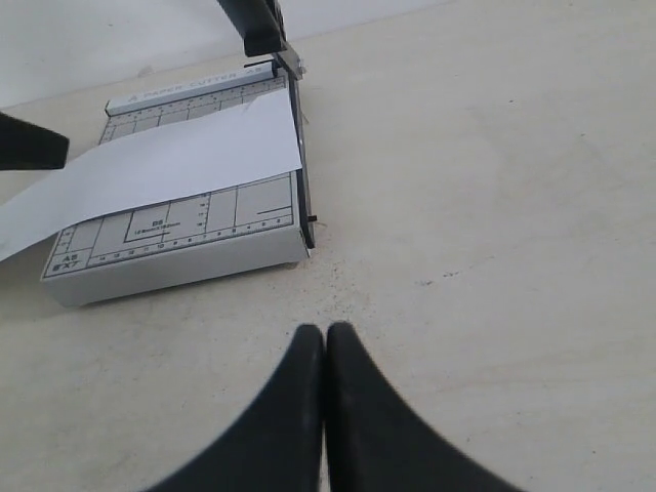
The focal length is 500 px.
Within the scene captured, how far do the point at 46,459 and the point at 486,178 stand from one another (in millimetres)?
331

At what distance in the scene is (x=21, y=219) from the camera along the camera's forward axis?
0.385m

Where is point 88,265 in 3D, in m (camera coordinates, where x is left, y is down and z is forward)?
(0.158, 0.028, 0.338)

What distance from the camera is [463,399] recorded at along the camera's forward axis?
0.261m

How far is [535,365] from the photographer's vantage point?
0.266m

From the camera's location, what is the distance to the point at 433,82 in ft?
1.565

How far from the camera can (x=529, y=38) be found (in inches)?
19.48

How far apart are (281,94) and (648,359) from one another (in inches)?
12.88

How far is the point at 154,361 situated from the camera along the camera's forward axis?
1.045 ft

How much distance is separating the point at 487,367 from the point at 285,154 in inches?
8.07

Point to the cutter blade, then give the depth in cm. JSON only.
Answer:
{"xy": [257, 25], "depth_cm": 33.6}

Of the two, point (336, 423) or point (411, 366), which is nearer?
point (336, 423)

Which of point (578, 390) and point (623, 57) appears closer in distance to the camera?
point (578, 390)

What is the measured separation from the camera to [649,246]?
302 mm

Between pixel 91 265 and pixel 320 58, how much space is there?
13.31 inches

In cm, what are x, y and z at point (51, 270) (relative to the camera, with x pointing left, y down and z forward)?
(18.5, 3.1, 34.3)

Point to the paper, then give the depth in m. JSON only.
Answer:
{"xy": [175, 165], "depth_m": 0.399}

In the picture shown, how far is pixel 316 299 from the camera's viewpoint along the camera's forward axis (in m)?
0.325

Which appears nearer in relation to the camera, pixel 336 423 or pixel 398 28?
pixel 336 423
